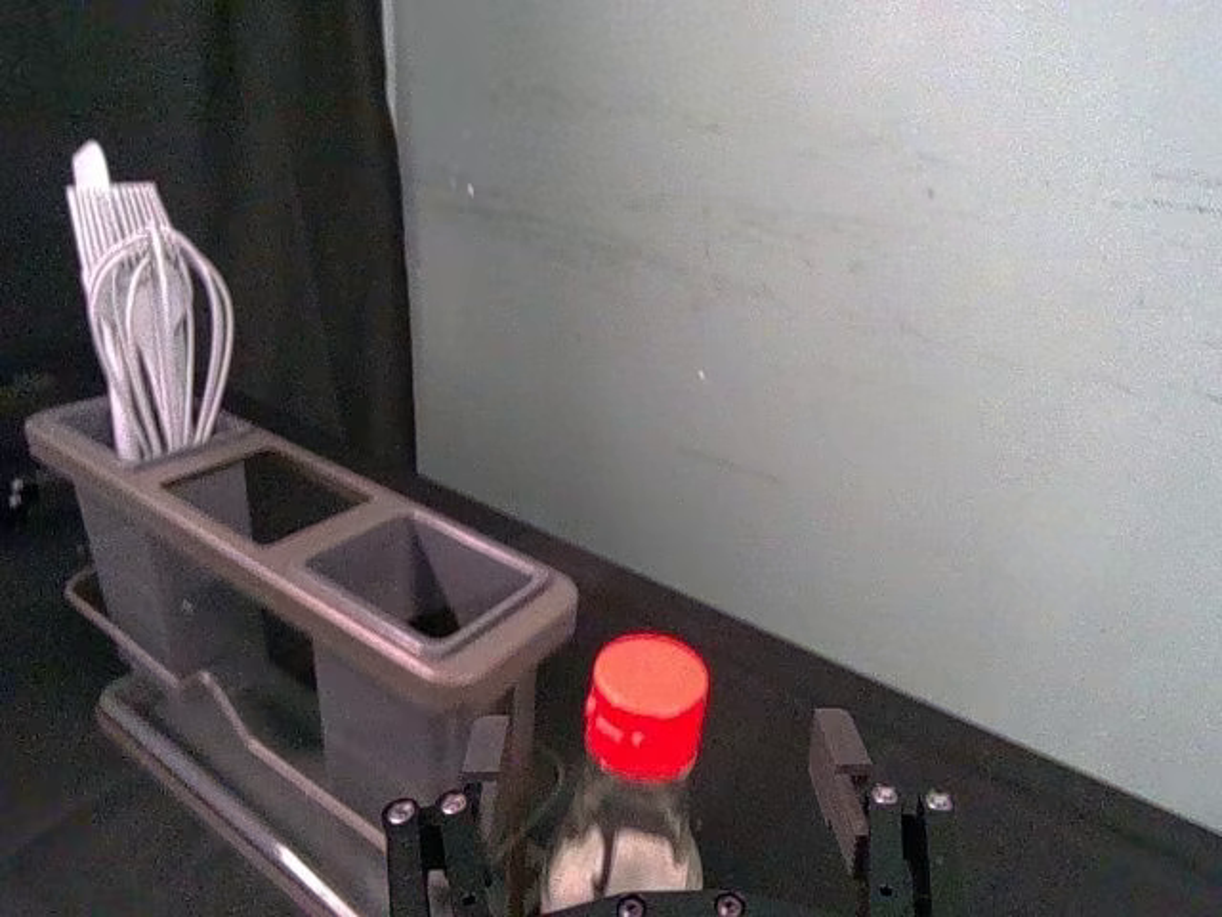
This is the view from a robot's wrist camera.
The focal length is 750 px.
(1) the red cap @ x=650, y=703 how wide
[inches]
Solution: About 1.1 inches across.
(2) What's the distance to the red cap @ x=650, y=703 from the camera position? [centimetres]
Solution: Its depth is about 17.8 centimetres.
